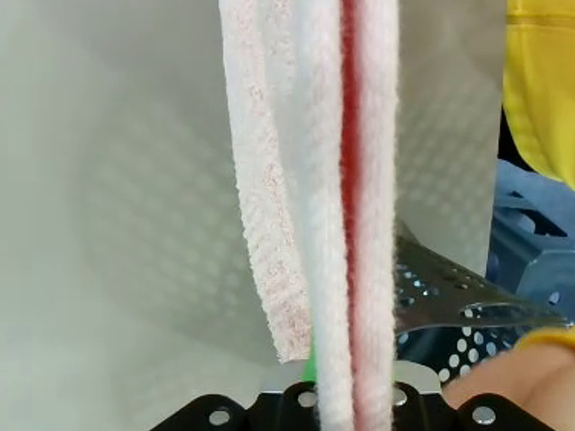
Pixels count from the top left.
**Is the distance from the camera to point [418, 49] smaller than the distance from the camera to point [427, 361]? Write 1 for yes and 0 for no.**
1

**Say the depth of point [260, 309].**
0.544m

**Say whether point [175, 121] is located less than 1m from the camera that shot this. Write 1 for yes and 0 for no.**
1

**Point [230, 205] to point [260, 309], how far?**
0.113m

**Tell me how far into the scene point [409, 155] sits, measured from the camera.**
0.526m

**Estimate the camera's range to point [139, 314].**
0.519m

